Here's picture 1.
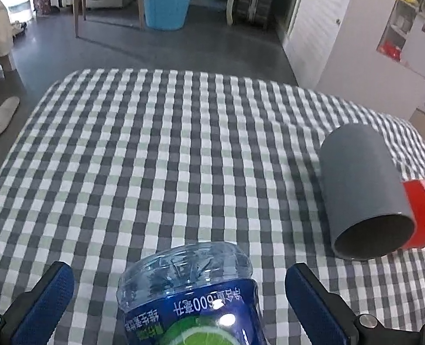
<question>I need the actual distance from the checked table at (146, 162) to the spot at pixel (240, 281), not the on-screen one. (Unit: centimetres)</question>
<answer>14.4</answer>
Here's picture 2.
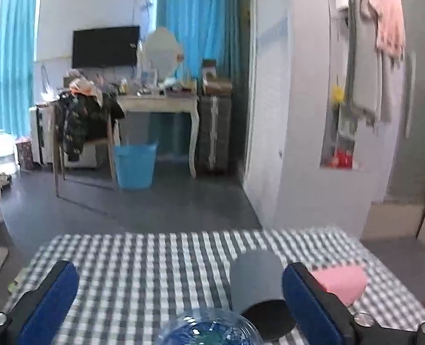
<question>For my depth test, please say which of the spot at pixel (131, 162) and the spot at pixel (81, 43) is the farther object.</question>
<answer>spot at pixel (81, 43)</answer>
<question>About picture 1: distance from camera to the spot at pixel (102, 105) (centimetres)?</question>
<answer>26.0</answer>
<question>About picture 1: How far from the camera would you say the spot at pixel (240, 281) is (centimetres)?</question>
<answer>10.7</answer>
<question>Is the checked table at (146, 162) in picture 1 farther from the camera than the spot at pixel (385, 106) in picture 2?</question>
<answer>No</answer>
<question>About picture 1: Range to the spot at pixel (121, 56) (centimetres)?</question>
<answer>135.8</answer>
